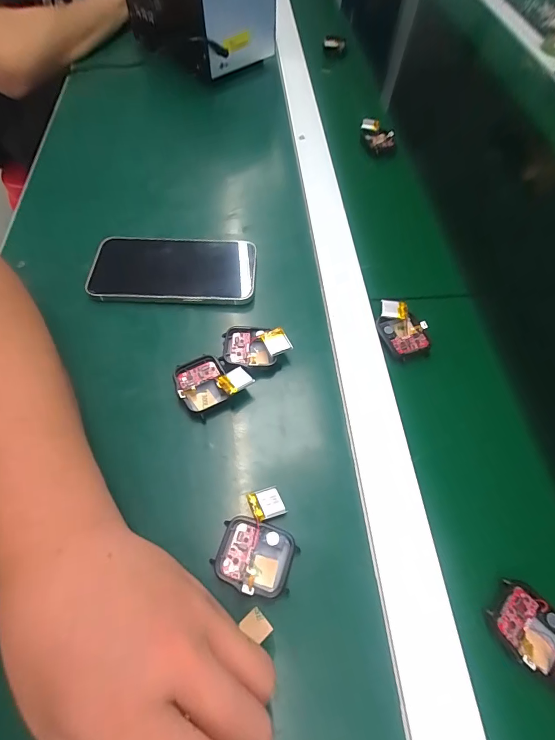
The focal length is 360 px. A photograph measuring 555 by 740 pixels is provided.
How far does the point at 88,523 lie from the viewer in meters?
0.186

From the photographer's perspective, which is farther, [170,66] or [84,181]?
[84,181]

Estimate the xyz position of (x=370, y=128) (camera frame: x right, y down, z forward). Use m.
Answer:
(0.116, -0.301, 0.451)

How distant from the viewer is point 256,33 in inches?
19.15

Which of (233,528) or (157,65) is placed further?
(157,65)

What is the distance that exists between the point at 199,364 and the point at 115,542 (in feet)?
0.446

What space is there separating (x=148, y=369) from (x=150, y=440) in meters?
0.059

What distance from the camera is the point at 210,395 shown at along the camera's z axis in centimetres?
27.5

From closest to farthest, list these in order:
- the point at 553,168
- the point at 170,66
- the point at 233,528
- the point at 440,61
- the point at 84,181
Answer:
the point at 233,528 < the point at 170,66 < the point at 84,181 < the point at 553,168 < the point at 440,61

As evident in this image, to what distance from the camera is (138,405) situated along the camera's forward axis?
269 mm

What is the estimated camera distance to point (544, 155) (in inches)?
39.02

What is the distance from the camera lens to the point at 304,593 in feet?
2.131

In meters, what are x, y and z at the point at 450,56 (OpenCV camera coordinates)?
(0.601, -1.092, 1.259)

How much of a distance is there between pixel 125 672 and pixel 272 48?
691mm

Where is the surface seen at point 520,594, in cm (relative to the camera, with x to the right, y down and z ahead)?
(14.8, 13.6, 22.0)

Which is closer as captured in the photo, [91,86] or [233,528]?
[233,528]

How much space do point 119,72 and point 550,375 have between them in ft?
3.973

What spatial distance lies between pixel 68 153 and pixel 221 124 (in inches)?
12.52

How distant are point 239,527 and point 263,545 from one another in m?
0.018

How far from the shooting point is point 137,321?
31.0 centimetres

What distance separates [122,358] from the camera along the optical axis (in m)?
0.292

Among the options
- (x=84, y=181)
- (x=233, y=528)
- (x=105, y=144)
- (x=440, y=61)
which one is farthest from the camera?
(x=440, y=61)

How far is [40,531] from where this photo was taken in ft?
0.565
